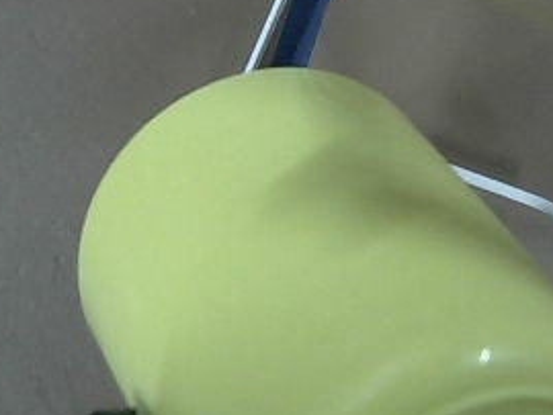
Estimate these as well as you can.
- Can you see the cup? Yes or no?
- Yes.
